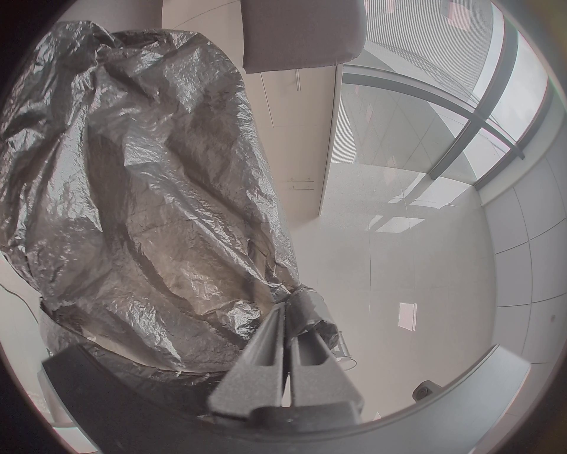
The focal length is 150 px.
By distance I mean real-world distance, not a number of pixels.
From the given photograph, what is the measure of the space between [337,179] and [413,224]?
0.783 meters

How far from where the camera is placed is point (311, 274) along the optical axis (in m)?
1.069

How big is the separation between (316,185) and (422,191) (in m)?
1.196

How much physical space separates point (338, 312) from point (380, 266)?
1.497ft

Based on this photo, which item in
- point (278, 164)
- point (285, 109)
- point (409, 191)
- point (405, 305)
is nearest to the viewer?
point (285, 109)

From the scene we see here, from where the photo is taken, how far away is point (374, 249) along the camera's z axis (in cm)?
105.5

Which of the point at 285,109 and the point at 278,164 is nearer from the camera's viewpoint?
the point at 285,109

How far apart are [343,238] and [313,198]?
0.399 meters

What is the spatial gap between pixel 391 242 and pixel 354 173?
0.705 metres

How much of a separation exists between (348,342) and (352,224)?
0.872 meters

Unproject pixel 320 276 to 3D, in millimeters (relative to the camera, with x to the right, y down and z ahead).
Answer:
(265, 349, 1053)

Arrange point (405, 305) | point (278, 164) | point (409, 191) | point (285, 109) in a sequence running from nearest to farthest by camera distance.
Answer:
point (285, 109) < point (278, 164) < point (405, 305) < point (409, 191)

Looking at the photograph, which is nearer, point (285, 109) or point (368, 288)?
point (285, 109)

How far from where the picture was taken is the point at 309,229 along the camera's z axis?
1192 mm

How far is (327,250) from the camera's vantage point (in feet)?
3.641

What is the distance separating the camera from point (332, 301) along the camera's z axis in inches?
38.47

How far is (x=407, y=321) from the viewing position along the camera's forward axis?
2.685ft

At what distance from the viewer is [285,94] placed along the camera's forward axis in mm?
397

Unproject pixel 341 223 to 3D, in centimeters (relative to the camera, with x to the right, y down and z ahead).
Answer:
(46.1, -3.3, 116.7)

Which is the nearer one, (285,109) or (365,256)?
(285,109)

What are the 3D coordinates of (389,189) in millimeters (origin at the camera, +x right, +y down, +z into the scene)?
(964, -347, 1209)

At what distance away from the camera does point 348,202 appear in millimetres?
1222

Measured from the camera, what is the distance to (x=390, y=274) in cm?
96.7
